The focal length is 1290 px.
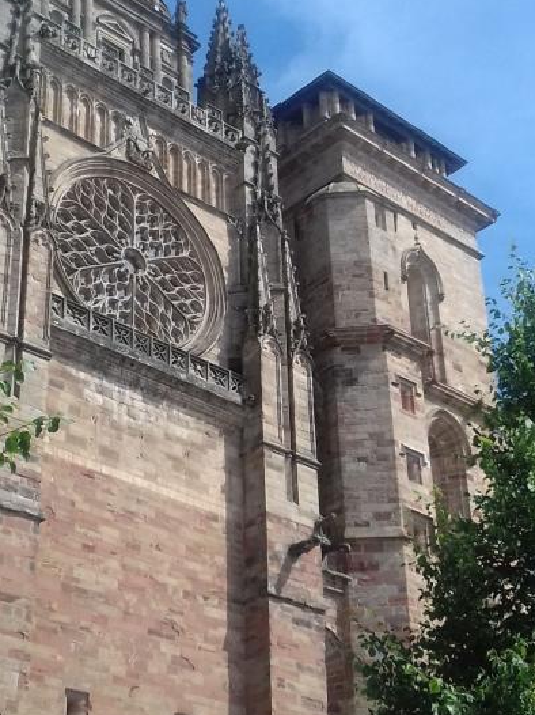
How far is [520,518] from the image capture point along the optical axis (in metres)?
15.8

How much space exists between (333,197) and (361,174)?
4.80 feet

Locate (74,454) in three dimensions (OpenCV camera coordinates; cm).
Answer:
(-309, 155, 2052)

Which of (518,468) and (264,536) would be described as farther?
(264,536)

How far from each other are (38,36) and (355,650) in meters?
12.8

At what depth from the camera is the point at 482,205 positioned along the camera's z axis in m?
33.0

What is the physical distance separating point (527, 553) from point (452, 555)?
970 millimetres

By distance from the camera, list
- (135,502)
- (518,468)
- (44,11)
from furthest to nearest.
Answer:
(44,11) > (135,502) > (518,468)

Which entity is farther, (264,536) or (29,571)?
(264,536)

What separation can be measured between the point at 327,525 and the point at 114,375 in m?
5.80

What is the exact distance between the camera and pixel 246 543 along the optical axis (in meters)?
22.6

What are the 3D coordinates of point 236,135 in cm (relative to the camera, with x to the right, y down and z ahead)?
(-66, -476, 2769)

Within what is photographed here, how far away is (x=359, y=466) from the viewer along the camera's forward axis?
25.5 meters

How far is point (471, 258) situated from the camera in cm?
3248

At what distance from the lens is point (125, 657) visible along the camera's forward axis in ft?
64.9

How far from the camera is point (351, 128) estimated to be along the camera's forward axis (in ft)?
99.5

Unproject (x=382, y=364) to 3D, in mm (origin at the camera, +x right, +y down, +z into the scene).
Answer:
(2377, 156, 26706)

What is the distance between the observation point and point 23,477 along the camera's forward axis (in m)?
18.9

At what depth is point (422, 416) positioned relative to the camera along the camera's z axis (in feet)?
89.2

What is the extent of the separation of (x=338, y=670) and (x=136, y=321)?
7480mm

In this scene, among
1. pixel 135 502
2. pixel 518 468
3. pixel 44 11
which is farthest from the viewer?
pixel 44 11

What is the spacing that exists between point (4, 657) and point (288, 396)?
8.67 m
